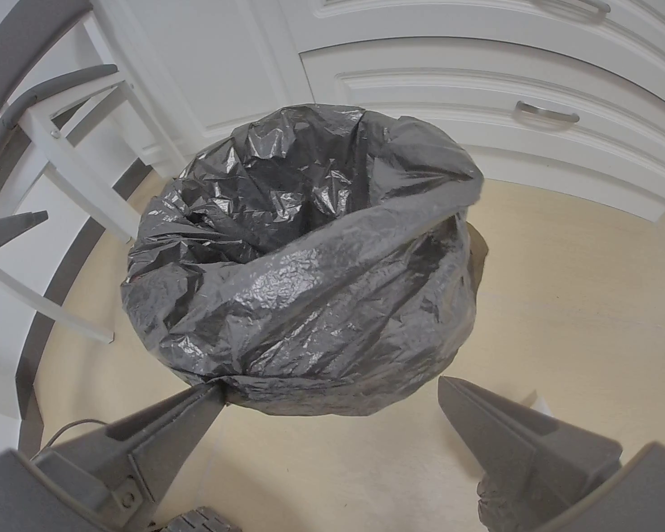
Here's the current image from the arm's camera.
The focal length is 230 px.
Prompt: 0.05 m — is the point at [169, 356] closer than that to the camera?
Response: no

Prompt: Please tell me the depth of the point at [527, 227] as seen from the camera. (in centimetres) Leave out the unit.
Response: 33.9

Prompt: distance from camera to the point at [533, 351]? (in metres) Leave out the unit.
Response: 0.247

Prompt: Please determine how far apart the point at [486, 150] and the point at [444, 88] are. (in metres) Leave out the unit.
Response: 0.140

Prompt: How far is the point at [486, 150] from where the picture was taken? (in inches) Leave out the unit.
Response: 13.9

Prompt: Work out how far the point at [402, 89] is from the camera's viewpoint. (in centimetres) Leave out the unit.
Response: 31.6

